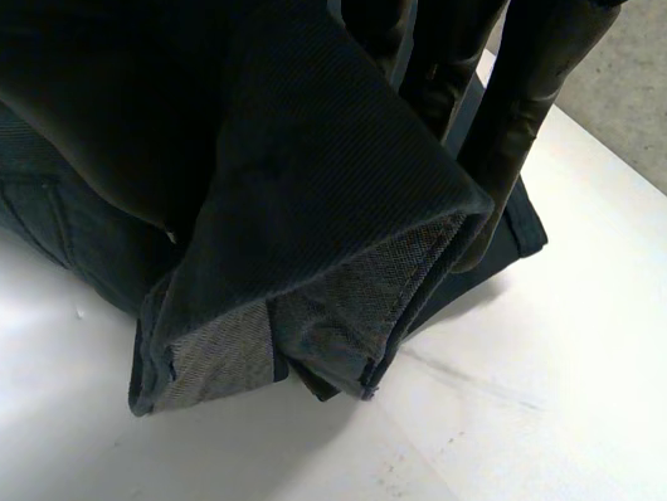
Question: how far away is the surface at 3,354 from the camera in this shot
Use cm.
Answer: around 14.0 centimeters

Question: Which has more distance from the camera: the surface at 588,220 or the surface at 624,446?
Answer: the surface at 588,220

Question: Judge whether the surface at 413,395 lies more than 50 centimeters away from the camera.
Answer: no

